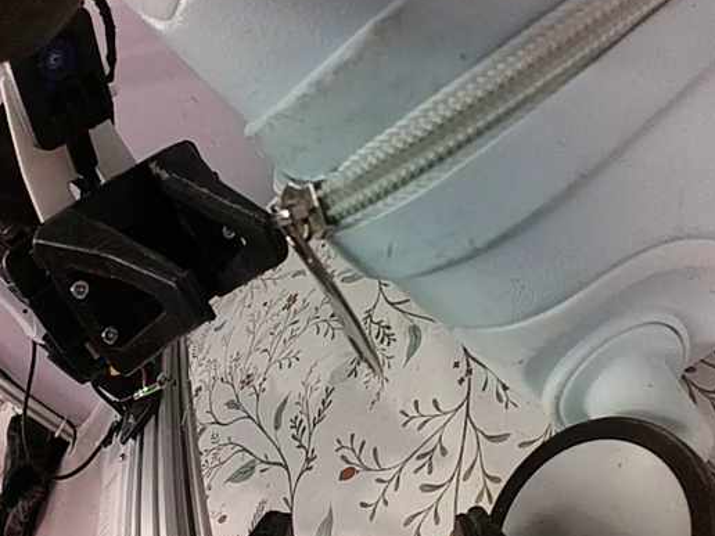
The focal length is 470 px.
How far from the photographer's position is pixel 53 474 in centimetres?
67.3

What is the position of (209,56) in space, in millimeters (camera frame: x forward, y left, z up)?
(72, 25, 36)

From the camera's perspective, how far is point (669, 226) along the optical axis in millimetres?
79

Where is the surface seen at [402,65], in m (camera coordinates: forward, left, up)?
(0.064, -0.006, 0.029)

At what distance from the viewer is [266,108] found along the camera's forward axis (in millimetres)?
76

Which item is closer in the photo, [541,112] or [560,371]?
[541,112]

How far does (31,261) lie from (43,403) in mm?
743

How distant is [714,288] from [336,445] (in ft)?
0.618

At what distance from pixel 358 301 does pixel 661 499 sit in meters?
0.254

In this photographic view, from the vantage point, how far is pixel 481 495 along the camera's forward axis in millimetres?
151

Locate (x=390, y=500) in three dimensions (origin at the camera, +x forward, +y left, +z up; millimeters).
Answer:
(179, -13, -96)

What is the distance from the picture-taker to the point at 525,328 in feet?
0.306

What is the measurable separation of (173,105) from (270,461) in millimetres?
625

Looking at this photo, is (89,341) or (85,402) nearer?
(89,341)

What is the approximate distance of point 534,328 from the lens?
0.093 meters

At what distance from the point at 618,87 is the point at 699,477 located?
2.72 inches

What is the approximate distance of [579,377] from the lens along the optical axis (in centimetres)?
10.4

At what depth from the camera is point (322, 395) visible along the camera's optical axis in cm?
26.8

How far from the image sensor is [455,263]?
0.274 ft

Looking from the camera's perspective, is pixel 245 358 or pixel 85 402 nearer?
pixel 245 358

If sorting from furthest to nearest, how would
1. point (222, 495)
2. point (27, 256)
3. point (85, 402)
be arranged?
point (85, 402), point (222, 495), point (27, 256)

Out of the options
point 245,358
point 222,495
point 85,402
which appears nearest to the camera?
point 222,495
